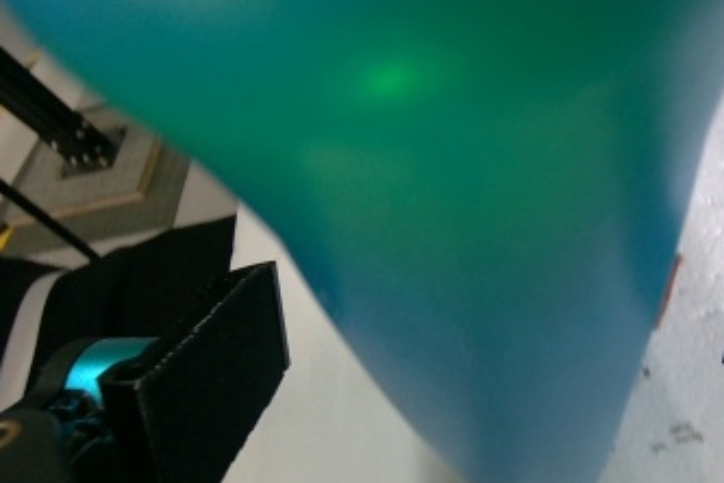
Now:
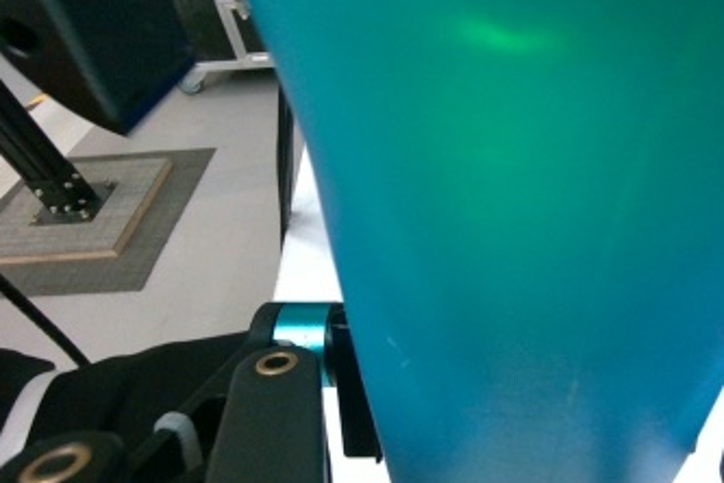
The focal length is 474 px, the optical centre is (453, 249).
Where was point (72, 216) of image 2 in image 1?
[93, 166]
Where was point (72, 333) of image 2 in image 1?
hidden
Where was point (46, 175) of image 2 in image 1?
[56, 126]
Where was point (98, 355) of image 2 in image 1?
hidden
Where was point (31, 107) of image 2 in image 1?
[30, 66]
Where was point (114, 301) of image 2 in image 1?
hidden
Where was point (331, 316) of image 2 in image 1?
on the gripper
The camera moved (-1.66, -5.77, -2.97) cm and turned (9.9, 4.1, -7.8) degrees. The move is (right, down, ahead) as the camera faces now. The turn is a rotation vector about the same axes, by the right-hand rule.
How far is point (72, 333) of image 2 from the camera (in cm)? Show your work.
Match in image 1: hidden, so can't triangulate
Depth ≈ 101.3 cm
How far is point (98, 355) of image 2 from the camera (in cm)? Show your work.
Match in image 1: hidden, so can't triangulate
Depth ≈ 97.1 cm
